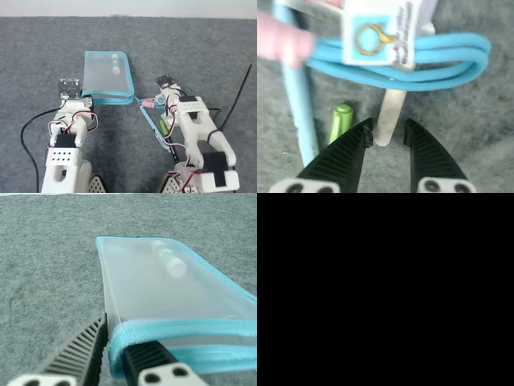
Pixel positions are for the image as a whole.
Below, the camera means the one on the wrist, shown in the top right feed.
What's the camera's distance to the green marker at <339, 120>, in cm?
approximately 11.6 centimetres
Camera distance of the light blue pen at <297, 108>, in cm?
approximately 11.6 centimetres
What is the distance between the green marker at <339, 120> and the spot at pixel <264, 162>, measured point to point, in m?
approximately 0.073 metres
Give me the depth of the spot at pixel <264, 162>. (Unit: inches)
approximately 5.3 inches
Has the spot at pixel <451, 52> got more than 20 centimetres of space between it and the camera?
no
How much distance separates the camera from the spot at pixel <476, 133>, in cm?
approximately 12.9 centimetres
